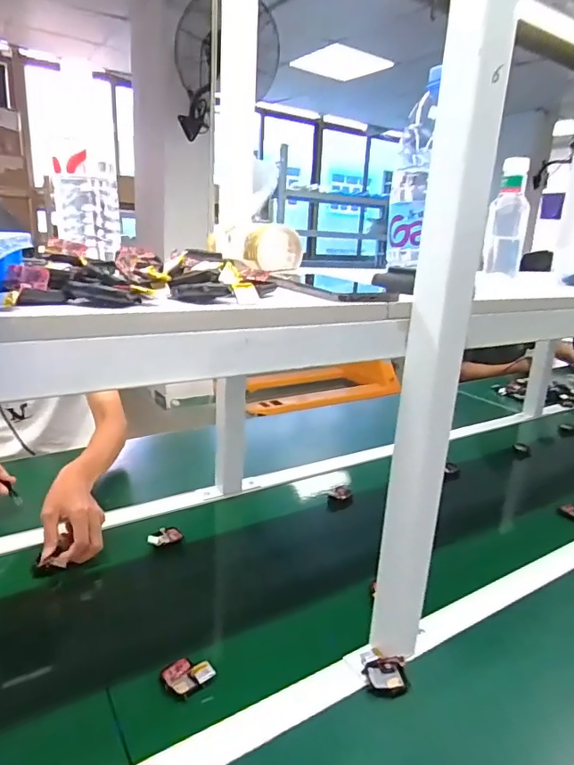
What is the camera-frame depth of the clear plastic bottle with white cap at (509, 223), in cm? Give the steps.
Edge pixels: (518, 156), (498, 273)
True size parallel to the image plane ≈ 21.3 cm
Size in the image = sqrt((518 - 498)^2 + (273 - 156)^2) = 119 px
Focal length ≈ 500 px
Distance = focal length * true size / size in the image = 500 * 21.3 / 119 = 89.5 cm
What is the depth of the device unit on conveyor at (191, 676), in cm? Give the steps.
Edge pixels: (166, 690), (209, 661)
True size parallel to the image plane ≈ 5.7 cm
Size in the image = sqrt((209 - 166)^2 + (690 - 661)^2) = 52 px
Distance = focal length * true size / size in the image = 500 * 5.7 / 52 = 54.8 cm
